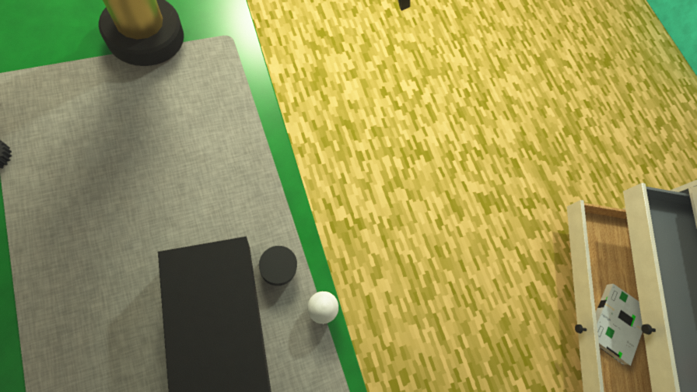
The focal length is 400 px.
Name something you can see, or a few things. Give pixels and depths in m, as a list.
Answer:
- cylinder [278,265]: 0.524 m
- ball [323,307]: 0.500 m

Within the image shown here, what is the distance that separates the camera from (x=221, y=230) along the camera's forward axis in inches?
21.72

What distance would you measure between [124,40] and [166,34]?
58 millimetres

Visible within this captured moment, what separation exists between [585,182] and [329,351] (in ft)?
4.849

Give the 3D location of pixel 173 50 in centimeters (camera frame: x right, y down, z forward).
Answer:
(-26.8, -22.3, 61.8)

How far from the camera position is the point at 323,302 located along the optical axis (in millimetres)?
502

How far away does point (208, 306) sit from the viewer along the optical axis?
1.505 feet

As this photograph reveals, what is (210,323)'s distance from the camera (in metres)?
0.453

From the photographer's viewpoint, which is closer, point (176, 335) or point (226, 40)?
point (176, 335)

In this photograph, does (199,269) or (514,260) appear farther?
(514,260)

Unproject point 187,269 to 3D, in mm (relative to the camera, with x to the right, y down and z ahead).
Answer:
(-186, 85, 469)

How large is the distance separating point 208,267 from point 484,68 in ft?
5.212

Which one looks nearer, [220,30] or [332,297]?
[332,297]

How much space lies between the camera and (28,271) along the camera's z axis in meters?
0.498

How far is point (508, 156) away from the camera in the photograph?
159.4 centimetres

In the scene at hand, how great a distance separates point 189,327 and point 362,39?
1.484 m

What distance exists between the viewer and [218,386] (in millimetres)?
433

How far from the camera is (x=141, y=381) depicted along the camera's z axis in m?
0.477
